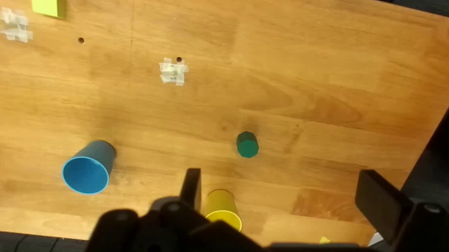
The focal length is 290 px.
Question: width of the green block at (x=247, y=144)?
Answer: 0.039m

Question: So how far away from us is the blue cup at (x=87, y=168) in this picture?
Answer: 0.556m

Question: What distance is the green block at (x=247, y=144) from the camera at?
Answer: 0.537m

